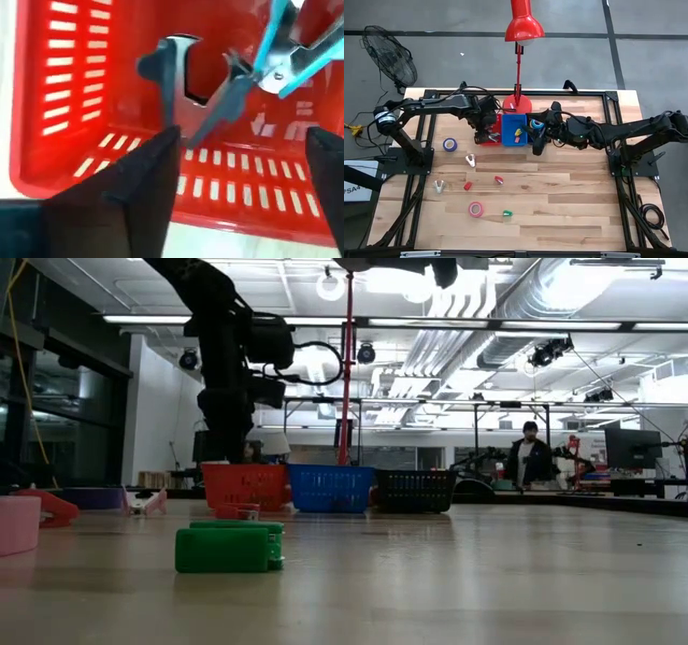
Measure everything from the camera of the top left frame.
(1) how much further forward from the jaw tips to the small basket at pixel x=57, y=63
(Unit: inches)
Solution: 1.2 in
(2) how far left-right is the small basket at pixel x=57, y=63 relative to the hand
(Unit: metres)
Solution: Left 0.080 m
